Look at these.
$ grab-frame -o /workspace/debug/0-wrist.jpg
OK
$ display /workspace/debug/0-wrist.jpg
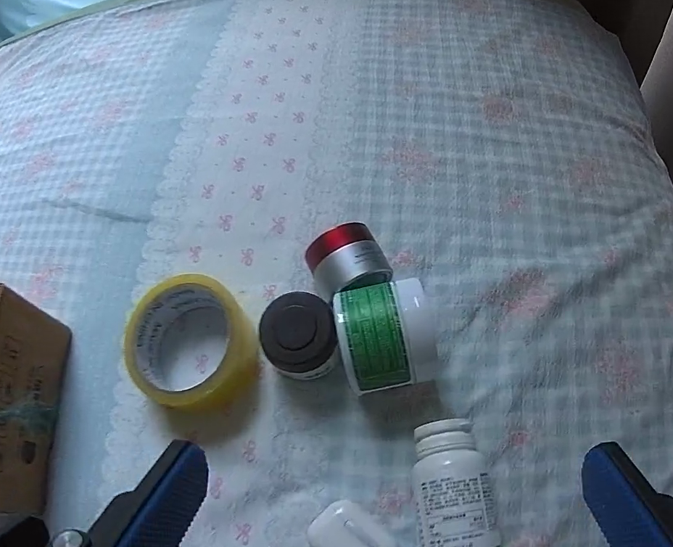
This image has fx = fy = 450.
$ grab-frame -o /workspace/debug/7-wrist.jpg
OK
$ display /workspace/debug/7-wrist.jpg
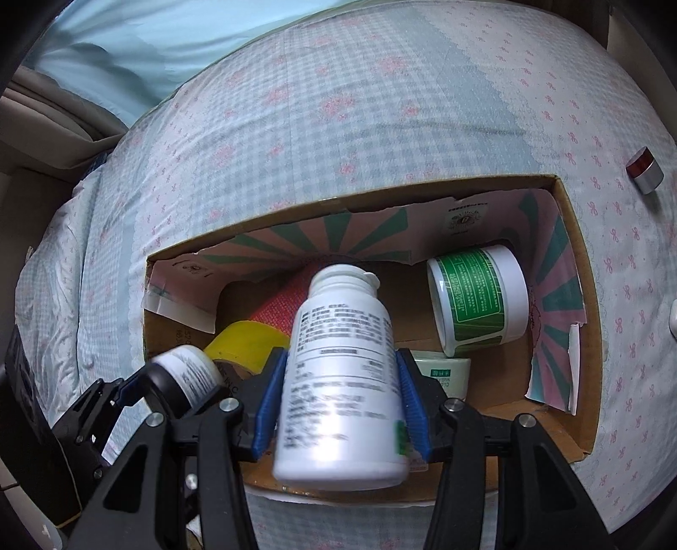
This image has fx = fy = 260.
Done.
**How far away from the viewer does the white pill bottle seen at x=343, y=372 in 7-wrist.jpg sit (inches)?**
3.5 in.

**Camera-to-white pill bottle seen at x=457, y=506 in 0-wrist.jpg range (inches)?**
8.7 in.

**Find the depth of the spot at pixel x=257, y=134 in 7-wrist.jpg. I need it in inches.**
11.3 in.

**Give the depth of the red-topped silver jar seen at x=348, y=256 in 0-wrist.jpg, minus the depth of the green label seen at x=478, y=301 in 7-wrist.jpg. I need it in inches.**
6.6 in.

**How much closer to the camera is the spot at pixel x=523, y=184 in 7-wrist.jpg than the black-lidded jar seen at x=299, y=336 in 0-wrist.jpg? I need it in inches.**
6.8 in.

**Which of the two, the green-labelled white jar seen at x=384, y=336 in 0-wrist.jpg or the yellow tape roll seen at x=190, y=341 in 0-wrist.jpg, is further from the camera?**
The yellow tape roll.

